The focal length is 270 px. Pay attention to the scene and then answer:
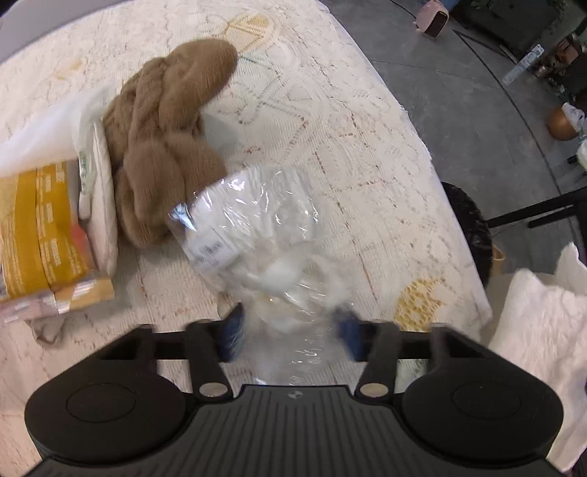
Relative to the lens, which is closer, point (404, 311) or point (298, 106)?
point (404, 311)

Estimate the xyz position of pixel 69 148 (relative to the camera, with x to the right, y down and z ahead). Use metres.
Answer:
(-0.126, -0.054, 0.107)

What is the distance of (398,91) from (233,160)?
0.924m

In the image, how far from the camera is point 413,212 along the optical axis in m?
0.191

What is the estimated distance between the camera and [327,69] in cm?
21.5

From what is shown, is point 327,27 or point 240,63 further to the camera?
point 327,27

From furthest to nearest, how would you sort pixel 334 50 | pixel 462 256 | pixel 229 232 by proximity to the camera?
pixel 334 50
pixel 462 256
pixel 229 232

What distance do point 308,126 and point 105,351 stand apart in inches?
7.37

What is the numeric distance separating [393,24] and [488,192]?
1.002m

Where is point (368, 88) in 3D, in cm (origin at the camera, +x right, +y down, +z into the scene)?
(6.8, -14.5, 21.9)

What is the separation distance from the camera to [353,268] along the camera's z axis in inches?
6.65

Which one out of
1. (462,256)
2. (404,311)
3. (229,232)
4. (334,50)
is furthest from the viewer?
(334,50)

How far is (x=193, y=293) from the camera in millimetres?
144

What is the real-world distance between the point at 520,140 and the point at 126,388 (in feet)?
5.615

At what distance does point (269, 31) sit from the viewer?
21.6cm

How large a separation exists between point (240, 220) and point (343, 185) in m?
0.091

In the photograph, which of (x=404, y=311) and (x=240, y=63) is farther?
(x=240, y=63)

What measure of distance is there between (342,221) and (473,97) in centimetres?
137.2

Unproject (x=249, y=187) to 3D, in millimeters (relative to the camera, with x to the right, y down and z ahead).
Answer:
(-20, -26, 121)

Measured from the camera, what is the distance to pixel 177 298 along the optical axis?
14.1 centimetres

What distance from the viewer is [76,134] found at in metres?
0.106

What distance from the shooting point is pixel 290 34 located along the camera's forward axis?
0.221 metres

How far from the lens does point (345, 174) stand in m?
0.186
